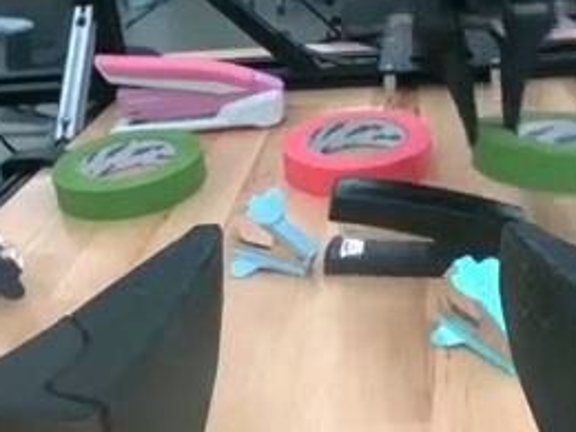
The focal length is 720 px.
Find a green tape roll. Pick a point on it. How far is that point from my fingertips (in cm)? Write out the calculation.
Where the fingertips would meet: pixel (369, 253), depth ≈ 10.9 cm
Green tape roll: pixel (131, 173), depth ≈ 57.3 cm
Forward = object depth - fingertip depth = 57.3 - 10.9 = 46.4 cm
Right of the fingertips ≈ -14.4 cm
Down from the fingertips ≈ 1.6 cm
Distance = √(forward² + right² + down²) = √(46.4² + (-14.4)² + 1.6²) = 48.6 cm
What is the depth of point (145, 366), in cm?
6.6
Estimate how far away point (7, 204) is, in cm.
57.9
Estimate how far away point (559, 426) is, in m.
0.088
